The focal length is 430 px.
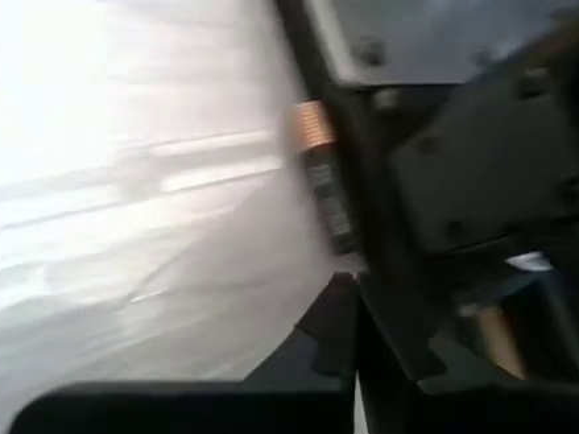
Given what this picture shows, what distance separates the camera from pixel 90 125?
10.0cm

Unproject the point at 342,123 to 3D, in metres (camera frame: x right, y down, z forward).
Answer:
(0.015, -0.026, 0.119)

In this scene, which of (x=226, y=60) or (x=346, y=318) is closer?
(x=346, y=318)

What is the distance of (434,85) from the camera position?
5.00 inches

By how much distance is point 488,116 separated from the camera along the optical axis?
0.09m

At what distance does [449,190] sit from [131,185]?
0.07 m

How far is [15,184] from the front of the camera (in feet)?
0.30

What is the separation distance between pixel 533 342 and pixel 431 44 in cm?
9.4

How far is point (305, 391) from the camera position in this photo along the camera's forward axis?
35mm

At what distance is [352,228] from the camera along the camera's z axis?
0.12 meters

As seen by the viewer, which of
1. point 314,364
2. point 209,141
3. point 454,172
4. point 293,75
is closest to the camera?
point 314,364

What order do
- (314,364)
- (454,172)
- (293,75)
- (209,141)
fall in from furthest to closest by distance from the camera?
(293,75), (209,141), (454,172), (314,364)

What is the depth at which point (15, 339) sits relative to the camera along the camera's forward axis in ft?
0.27

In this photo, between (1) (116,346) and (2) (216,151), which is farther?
(2) (216,151)

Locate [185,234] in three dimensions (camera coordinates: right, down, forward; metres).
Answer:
(-0.024, 0.004, 0.103)

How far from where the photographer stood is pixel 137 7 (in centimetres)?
11.6

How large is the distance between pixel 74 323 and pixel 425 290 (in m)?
0.08

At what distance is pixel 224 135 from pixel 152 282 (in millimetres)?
43

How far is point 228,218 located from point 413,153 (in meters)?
0.05

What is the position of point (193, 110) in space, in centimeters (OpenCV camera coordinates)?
(-2.5, -2.8, 11.4)

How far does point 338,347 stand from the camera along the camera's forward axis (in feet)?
0.21

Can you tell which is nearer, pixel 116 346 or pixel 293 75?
pixel 116 346

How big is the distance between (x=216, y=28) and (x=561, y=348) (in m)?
0.13
